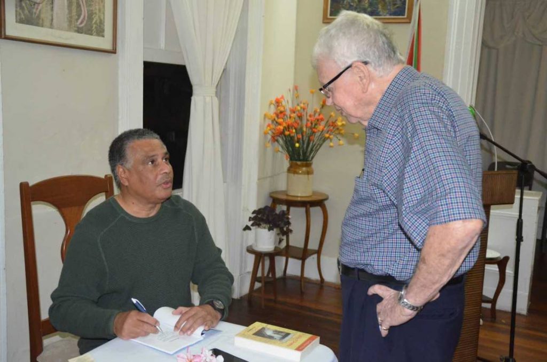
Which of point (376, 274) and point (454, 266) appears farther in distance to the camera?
point (376, 274)

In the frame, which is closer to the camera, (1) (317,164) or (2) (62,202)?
(2) (62,202)

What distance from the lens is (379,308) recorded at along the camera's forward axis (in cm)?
145

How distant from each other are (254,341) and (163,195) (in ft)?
2.13

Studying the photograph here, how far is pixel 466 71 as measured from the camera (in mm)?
3938

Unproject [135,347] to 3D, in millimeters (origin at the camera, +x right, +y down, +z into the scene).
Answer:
(-361, 438, 1449)

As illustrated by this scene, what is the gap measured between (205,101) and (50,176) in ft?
3.96

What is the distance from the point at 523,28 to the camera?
21.3ft

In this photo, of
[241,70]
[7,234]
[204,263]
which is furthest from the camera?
[241,70]

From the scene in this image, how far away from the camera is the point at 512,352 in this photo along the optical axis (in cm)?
297

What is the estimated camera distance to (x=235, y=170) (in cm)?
397

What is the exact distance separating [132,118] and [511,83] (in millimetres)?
5298

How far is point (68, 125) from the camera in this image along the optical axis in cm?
260

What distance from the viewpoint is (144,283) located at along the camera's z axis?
1.79m

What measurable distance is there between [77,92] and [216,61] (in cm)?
114

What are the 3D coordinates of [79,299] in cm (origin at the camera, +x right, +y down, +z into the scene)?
(-58, 36, 167)

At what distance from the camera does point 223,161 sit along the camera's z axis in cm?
397

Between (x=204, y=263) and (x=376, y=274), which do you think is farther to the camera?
(x=204, y=263)

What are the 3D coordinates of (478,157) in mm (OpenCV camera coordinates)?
(522, -60, 1406)

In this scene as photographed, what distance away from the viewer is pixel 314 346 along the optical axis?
1.50 metres

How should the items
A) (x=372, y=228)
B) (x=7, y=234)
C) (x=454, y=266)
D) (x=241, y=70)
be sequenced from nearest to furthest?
(x=454, y=266), (x=372, y=228), (x=7, y=234), (x=241, y=70)

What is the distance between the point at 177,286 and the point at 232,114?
220cm

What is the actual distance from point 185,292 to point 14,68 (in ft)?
4.03
